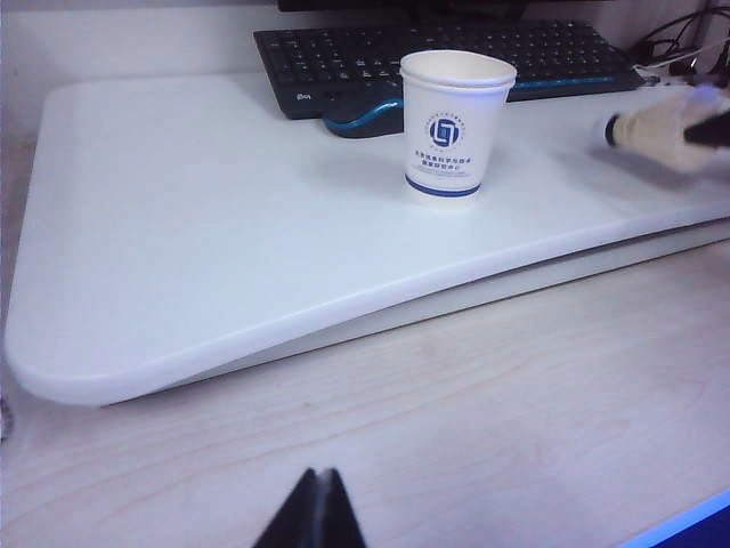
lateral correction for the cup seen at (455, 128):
Right
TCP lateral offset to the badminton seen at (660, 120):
22 cm right
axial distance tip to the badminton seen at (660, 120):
33 cm
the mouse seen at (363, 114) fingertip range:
41 cm
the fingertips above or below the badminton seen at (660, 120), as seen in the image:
Below
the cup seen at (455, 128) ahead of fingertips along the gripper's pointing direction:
26 cm
